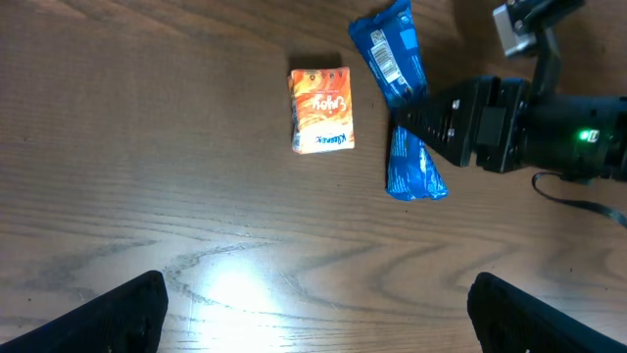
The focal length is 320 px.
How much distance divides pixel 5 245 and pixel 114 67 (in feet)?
0.559

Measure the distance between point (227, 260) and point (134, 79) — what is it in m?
0.180

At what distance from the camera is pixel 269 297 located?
0.319 metres

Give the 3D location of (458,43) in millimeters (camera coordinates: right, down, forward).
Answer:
(153, -144, 340)

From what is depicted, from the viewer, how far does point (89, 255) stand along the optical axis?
27.4 centimetres

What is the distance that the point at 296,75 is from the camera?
26.8 cm

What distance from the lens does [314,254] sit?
32.6 cm

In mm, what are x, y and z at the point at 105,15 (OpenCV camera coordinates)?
(-172, -132, 256)

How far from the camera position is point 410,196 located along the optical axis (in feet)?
1.056

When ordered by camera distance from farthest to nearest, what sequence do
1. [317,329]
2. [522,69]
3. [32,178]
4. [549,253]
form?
1. [549,253]
2. [522,69]
3. [317,329]
4. [32,178]

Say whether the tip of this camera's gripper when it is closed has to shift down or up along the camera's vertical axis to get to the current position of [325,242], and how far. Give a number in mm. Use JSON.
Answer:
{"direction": "down", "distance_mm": 33}

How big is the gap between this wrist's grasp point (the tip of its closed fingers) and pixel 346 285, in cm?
25.8

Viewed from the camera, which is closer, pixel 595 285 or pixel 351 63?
pixel 351 63

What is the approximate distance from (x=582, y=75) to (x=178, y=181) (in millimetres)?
481

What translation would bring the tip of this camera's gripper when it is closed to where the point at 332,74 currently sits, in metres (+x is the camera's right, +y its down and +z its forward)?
(0.015, -0.123, 0.180)

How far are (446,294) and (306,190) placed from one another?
212 millimetres

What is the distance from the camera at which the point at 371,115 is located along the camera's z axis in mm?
324

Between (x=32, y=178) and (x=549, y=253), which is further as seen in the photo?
(x=549, y=253)

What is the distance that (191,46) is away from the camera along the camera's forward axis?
275mm

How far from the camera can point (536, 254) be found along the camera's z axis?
400mm

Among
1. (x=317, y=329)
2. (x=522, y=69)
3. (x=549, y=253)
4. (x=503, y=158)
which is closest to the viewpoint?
(x=503, y=158)

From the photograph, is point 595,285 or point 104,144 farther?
point 595,285

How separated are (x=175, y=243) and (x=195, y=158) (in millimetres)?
81

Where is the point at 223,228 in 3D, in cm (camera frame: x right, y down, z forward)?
(-8.7, 4.8, 30.0)

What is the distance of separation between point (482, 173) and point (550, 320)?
335 millimetres

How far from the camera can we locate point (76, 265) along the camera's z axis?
272mm

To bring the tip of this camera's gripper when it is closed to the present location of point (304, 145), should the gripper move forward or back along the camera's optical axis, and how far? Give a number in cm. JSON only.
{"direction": "forward", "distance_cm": 18.1}
